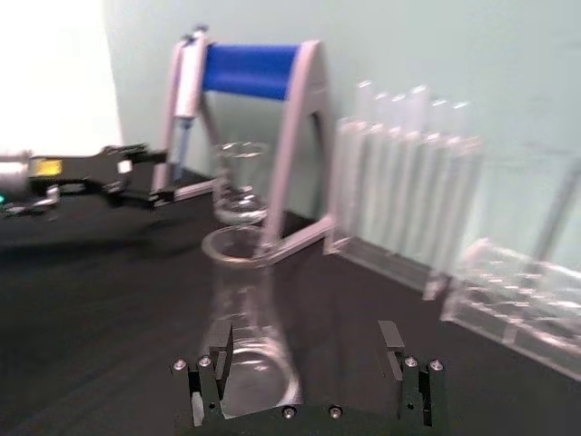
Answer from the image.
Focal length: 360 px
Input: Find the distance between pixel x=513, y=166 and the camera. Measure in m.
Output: Approx. 0.382 meters
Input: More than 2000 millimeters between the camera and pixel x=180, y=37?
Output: No
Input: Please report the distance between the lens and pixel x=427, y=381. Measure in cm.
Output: Approx. 13.3 centimeters
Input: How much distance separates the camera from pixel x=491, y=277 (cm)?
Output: Approx. 41.5 centimeters
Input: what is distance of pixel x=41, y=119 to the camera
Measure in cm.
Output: Approx. 90.9 centimeters
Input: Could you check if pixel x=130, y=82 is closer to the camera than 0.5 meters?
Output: No
